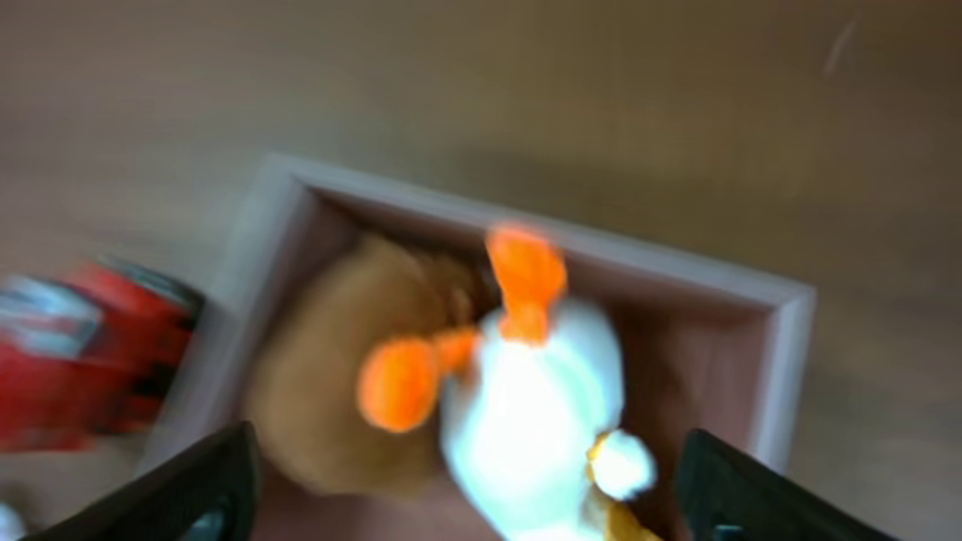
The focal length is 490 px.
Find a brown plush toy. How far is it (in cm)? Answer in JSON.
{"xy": [396, 292], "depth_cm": 19.1}
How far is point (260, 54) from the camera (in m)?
0.35
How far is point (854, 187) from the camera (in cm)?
24.8
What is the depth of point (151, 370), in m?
0.27
